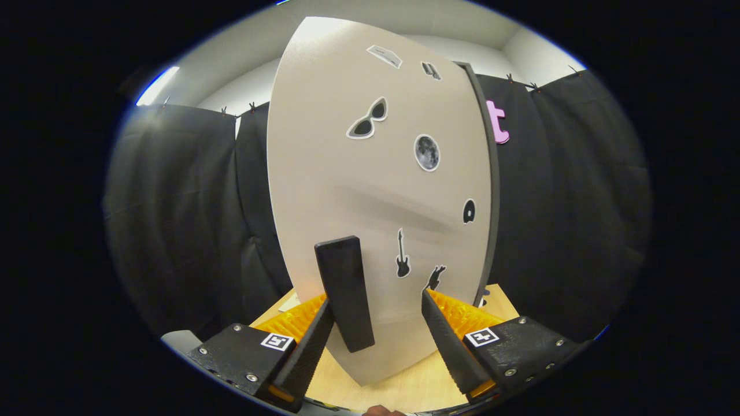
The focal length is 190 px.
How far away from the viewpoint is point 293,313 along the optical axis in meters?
0.10

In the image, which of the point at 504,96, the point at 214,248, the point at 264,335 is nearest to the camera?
the point at 264,335

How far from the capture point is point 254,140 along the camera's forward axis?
2.754 ft

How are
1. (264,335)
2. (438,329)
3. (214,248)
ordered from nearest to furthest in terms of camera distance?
(264,335)
(438,329)
(214,248)

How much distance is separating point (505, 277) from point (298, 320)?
0.95 metres

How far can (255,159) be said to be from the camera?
847mm

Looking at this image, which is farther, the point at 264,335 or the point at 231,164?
the point at 231,164

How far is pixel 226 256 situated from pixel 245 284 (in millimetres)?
213

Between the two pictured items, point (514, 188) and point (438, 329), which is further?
point (514, 188)

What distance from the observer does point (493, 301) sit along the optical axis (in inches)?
21.76

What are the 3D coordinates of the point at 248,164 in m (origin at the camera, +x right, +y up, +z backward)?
(-0.710, 0.331, -0.859)

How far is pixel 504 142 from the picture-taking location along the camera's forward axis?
60.5 centimetres

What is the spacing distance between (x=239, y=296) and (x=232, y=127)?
1202 millimetres

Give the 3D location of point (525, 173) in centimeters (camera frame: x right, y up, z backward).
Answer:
(64.6, 20.9, -60.3)

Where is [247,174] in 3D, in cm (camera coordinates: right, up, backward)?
(-71.8, 26.7, -86.6)

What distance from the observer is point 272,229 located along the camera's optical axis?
0.87 m

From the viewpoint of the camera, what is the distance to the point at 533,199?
61.4 centimetres

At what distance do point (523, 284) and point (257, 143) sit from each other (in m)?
1.67

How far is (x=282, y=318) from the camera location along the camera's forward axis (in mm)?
91

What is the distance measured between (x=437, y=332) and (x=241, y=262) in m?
1.11

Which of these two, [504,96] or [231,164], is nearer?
[504,96]

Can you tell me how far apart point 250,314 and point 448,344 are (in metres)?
1.24

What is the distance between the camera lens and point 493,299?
567 millimetres
